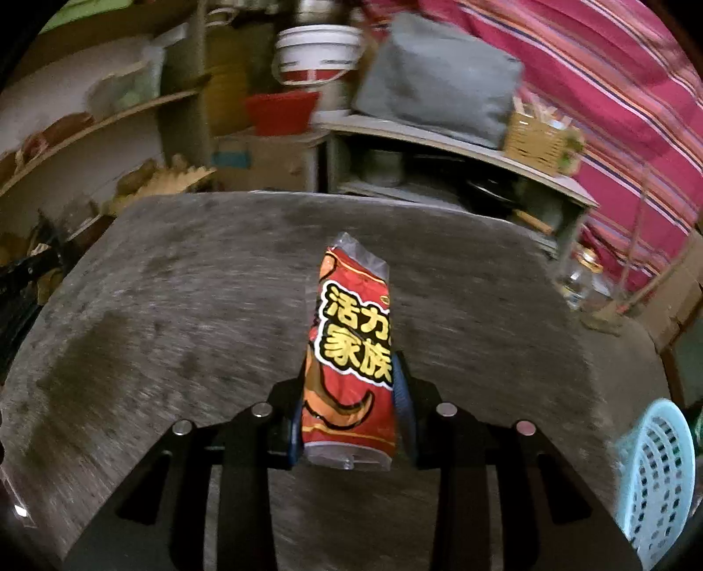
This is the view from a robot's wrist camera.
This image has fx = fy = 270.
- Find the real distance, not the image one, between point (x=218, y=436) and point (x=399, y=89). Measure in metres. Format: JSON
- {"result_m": 0.867}
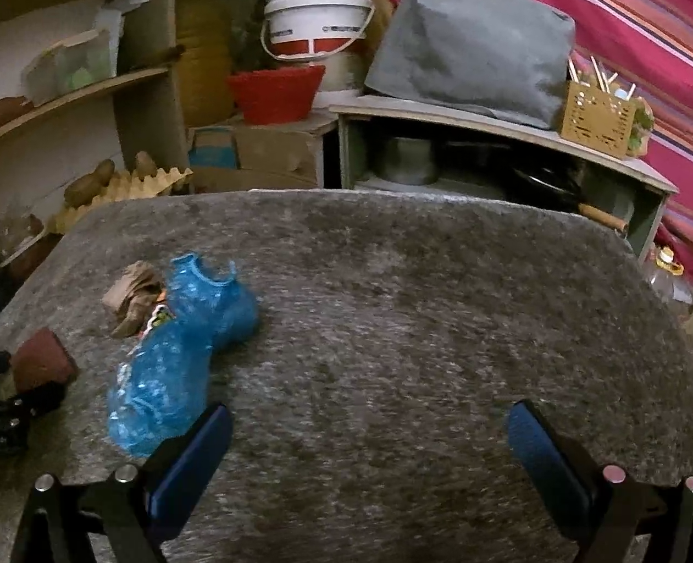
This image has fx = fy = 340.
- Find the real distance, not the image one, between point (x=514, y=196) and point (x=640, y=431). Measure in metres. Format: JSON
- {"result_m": 0.664}
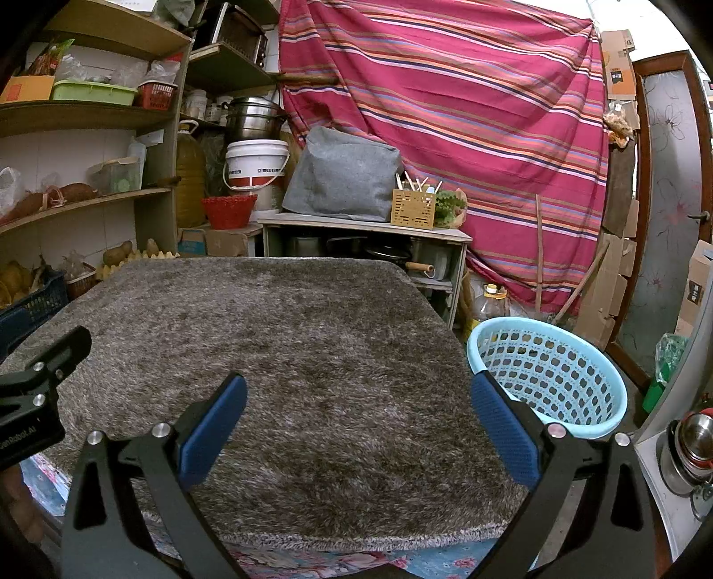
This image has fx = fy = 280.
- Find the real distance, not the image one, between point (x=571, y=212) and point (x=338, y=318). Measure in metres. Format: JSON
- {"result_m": 1.483}
